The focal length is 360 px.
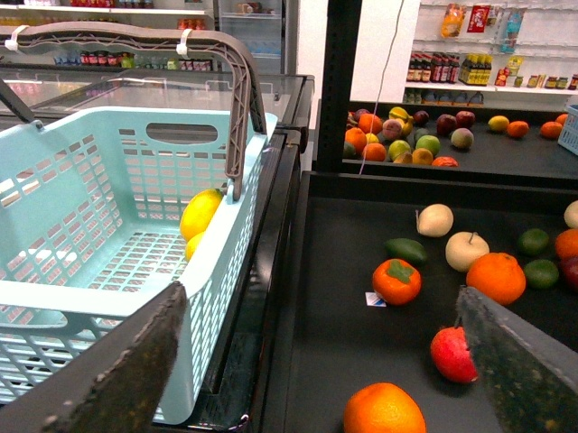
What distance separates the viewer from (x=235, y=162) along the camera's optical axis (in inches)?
11.04

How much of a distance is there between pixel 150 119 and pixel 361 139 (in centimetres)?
88.8

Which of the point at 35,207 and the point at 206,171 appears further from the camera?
the point at 206,171

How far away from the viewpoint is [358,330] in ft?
2.025

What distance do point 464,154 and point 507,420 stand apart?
1.453m

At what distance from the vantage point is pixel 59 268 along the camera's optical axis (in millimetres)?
432

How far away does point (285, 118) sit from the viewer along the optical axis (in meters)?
1.138

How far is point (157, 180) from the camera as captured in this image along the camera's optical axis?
55.4 cm

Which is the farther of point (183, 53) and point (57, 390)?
point (183, 53)

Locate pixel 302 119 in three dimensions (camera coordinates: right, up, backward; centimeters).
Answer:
(4.3, 31.6, -112.5)

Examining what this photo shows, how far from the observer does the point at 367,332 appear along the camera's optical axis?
0.614 m

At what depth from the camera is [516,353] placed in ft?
0.256

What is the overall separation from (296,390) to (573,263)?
0.617 m

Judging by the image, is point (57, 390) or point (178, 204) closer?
point (57, 390)

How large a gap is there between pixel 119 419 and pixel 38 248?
0.417m

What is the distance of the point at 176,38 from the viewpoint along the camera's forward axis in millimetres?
281

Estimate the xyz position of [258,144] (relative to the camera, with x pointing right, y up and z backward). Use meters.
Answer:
(-0.029, 0.075, -0.357)

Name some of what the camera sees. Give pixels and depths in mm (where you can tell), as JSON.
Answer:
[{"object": "pale-blue basket", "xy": [91, 180], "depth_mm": 495}, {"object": "yellow fruit", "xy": [191, 244]}, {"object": "lemon", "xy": [200, 212], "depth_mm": 497}]
